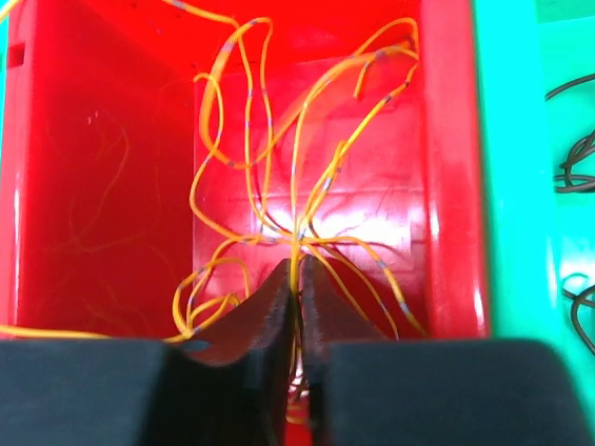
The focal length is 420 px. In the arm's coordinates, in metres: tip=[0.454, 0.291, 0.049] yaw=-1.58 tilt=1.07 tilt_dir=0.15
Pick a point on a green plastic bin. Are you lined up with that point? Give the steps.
Green plastic bin: at (592, 3)
Where the gripper would land if lowered vertically: (301, 268)
Error right in the picture ≈ 0.100 m
Error up in the picture ≈ 0.080 m
Picture right, in the arm's axes = (cos(yaw), sin(yaw)) = (cos(-1.58), sin(-1.58)) = (-0.009, -1.000)
Picture up, in the arm's axes = (-sin(yaw), cos(yaw)) = (1.000, -0.009)
Move = error right · picture right + error up · picture up = 0.100 · (-0.009, -1.000) + 0.080 · (1.000, -0.009) = (0.079, -0.101) m
Target = tip + move = (0.454, 0.291) + (0.079, -0.101) = (0.533, 0.190) m
Length of the move = √(0.079² + (-0.101)²) = 0.128 m
Lined up (within 0.02 m)? 0.128 ≥ 0.02, so no
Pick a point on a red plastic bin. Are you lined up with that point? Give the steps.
Red plastic bin: at (100, 238)
Where the gripper would land if lowered vertically: (301, 268)
Error right in the picture ≈ -0.045 m
Error up in the picture ≈ 0.009 m
Picture right, in the arm's axes = (cos(yaw), sin(yaw)) = (cos(-1.58), sin(-1.58)) = (-0.009, -1.000)
Picture up, in the arm's axes = (-sin(yaw), cos(yaw)) = (1.000, -0.009)
Move = error right · picture right + error up · picture up = -0.045 · (-0.009, -1.000) + 0.009 · (1.000, -0.009) = (0.009, 0.045) m
Target = tip + move = (0.454, 0.291) + (0.009, 0.045) = (0.463, 0.336) m
Length of the move = √(0.009² + 0.045²) = 0.046 m
Lined up (within 0.02 m)? 0.046 ≥ 0.02, so no
